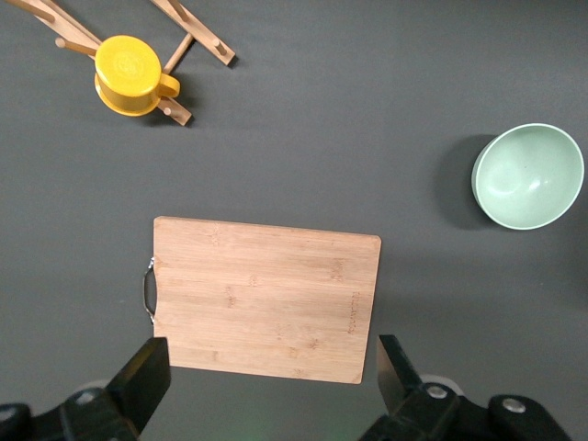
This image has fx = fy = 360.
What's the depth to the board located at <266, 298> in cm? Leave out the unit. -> 53.4
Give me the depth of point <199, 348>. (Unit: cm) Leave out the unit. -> 55.6
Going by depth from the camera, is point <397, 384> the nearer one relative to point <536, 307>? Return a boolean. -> true
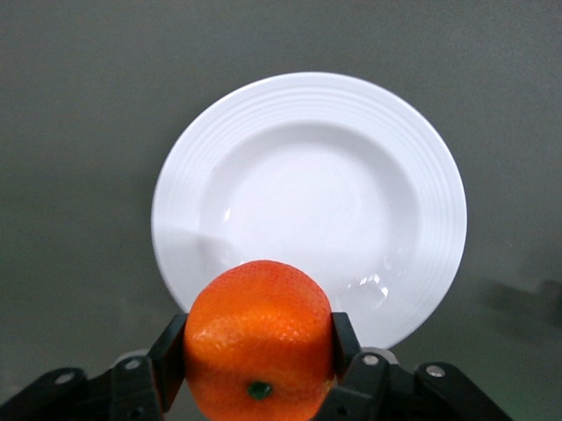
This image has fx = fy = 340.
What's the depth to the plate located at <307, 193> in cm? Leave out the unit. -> 25.7
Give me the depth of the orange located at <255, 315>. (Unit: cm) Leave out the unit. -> 13.2
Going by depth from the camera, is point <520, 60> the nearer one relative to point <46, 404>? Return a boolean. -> false
